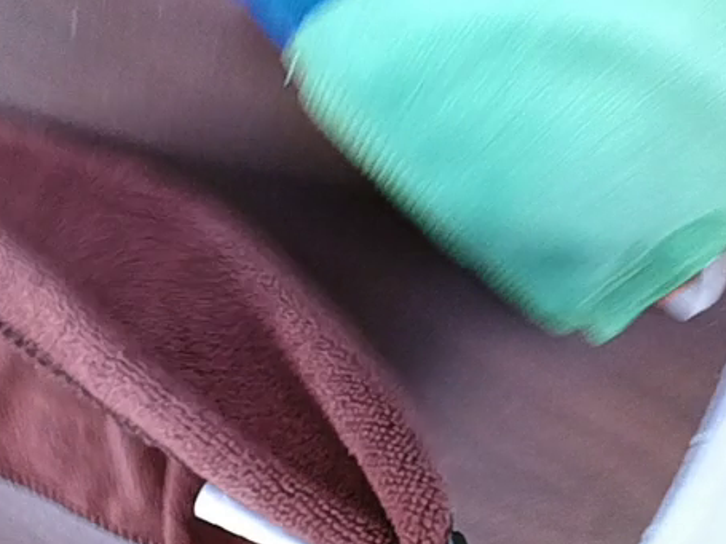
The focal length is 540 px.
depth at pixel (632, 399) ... 217 mm.
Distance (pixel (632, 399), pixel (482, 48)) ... 166 mm.
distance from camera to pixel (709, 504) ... 215 mm.
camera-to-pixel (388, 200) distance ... 215 mm.
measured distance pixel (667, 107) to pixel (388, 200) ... 112 mm.
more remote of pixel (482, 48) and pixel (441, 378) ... Pixel (441, 378).
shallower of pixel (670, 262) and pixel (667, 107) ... Pixel (667, 107).
